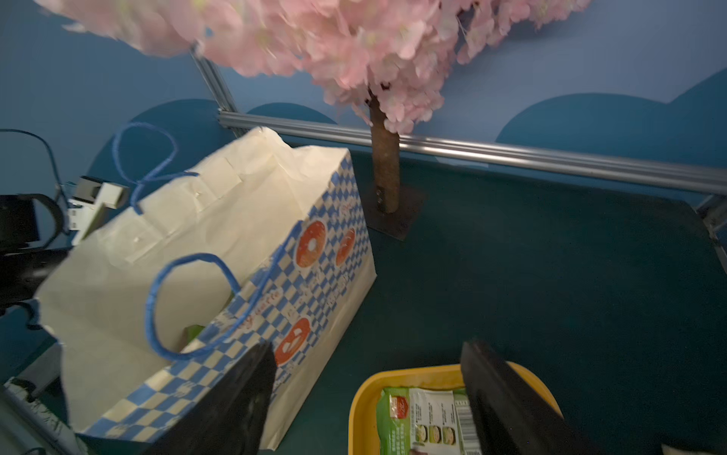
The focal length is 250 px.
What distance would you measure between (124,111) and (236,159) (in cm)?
50.3

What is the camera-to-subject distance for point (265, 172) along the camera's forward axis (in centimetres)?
35.8

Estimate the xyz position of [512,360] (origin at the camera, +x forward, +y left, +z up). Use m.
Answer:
(0.388, -0.228, -0.203)

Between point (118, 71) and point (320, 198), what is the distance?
0.675 meters

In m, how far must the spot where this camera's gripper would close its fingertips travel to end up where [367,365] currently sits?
0.359

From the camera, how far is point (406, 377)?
1.101 ft

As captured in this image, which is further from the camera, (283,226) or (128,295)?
(283,226)

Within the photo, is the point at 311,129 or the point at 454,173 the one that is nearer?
the point at 454,173

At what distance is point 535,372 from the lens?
1.229 feet

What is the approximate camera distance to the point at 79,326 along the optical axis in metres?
0.240

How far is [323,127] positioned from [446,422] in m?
0.678

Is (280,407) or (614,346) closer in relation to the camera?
(280,407)

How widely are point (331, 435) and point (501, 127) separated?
24.01 inches

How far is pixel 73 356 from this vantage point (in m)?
0.212

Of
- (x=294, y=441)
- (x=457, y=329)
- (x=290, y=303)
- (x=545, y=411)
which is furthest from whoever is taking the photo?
(x=457, y=329)

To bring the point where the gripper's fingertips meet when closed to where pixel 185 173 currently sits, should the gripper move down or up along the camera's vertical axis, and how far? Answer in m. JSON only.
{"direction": "up", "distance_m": 0.100}

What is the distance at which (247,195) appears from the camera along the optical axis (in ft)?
1.175

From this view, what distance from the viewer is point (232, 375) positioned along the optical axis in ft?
0.238

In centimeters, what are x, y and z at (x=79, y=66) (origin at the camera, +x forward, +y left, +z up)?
(52.2, 58.3, 28.9)

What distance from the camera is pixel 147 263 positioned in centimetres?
28.9

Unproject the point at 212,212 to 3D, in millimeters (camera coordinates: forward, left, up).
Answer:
(335, 198, 6)

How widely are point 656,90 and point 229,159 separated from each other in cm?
66.8

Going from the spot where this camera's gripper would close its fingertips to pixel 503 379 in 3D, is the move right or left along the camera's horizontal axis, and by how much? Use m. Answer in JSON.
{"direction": "right", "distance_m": 0.040}

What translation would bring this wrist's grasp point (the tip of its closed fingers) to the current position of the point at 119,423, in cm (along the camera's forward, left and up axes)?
(7.5, 16.3, -7.7)

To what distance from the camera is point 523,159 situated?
55.4 cm

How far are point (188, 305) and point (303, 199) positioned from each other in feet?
0.679

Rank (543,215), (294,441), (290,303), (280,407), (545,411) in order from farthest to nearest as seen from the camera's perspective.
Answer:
(543,215) > (294,441) > (280,407) > (290,303) > (545,411)
